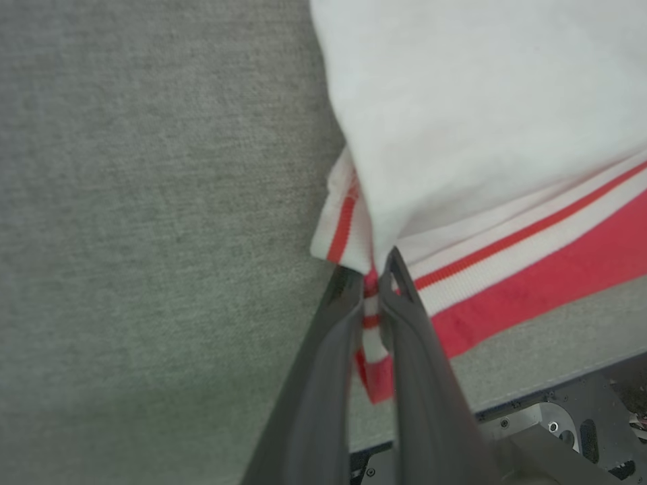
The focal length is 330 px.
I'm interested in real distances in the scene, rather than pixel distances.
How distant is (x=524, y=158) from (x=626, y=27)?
0.058 metres

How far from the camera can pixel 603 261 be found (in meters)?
0.109

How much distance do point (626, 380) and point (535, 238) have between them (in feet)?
1.525

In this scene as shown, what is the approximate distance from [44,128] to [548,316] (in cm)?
16.5

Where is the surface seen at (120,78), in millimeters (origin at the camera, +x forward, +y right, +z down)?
(83, -49, -40)

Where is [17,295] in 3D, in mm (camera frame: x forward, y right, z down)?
(89, -78, 13)

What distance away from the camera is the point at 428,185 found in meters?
0.088

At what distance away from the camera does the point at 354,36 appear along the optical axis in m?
0.084

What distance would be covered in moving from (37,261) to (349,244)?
7.9cm

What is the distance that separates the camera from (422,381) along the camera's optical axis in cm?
6.2

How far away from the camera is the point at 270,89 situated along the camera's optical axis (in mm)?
87

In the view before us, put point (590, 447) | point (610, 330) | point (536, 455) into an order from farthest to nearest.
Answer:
point (590, 447)
point (536, 455)
point (610, 330)

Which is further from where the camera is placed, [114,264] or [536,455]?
[536,455]

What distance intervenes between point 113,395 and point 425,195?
104mm

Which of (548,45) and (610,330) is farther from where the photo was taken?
(610,330)

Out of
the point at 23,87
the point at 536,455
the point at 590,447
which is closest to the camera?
the point at 23,87

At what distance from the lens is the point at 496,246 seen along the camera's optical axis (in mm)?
102

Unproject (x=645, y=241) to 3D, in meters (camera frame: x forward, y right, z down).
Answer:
(0.110, 0.122, 0.000)

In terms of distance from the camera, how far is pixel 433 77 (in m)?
0.088

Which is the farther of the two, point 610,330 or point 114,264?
point 610,330

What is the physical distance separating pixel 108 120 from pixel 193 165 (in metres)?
0.022

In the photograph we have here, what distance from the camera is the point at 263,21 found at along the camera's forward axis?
0.275ft

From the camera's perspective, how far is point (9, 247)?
0.285ft
